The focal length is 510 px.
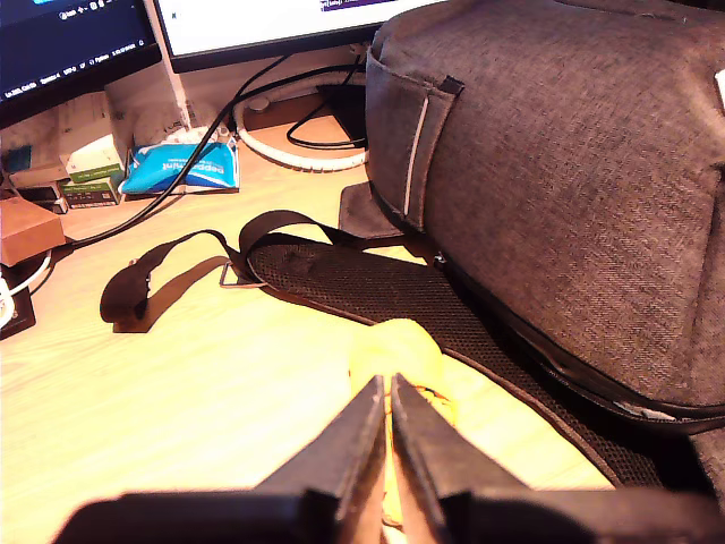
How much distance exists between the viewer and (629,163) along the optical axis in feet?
0.873

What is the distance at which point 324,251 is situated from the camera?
46.1 centimetres

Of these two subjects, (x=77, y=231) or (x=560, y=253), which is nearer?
(x=560, y=253)

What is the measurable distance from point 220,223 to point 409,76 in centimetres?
23.1

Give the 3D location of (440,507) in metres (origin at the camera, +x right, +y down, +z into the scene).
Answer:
(0.010, 0.033, 0.074)

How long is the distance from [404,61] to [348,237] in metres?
0.157

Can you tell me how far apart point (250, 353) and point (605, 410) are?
0.834ft

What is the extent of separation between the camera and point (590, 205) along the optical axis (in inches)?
11.18

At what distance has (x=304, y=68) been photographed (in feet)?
2.153

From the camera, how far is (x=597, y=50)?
0.988ft

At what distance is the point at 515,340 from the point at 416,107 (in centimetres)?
19.0

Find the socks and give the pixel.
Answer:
(397, 346)

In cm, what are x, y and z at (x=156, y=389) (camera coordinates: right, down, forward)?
(-15.5, 8.1, 37.3)

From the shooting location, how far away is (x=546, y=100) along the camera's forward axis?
0.991ft

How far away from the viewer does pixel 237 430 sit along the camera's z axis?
34.8 cm

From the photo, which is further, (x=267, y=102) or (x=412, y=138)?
(x=267, y=102)

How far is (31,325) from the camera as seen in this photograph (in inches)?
16.39

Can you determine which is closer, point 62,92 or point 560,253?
point 560,253
